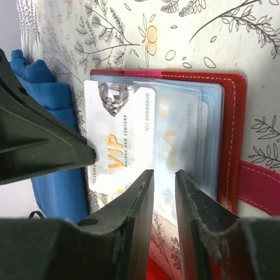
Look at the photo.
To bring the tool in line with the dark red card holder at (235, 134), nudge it right.
